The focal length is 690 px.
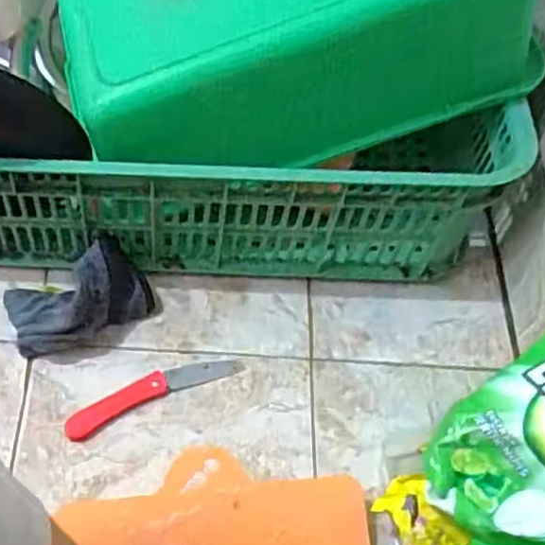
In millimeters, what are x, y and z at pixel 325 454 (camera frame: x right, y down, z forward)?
(43, 153, 576)

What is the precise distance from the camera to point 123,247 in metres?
0.650

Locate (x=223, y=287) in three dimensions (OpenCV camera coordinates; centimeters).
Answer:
(-4.8, 1.6, 66.1)

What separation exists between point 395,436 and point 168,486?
0.660 feet

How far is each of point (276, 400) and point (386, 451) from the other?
0.099m

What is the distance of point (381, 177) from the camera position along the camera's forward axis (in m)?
0.571

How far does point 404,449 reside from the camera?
1.917 ft

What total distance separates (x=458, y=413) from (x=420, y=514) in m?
0.081

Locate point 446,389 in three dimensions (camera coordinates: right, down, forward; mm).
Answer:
(148, 106, 631)

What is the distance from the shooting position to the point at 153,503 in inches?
19.42

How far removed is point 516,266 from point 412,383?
151 mm

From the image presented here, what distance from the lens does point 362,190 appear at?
1.911 ft

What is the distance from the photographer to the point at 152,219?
608 millimetres

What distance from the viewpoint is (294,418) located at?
589mm

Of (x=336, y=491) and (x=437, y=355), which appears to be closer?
(x=336, y=491)

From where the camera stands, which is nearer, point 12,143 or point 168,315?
point 12,143

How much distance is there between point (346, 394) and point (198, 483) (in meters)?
0.166

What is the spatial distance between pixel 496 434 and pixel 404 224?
19.5 centimetres

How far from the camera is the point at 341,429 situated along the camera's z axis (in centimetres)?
58.9

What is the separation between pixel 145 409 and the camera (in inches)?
22.49
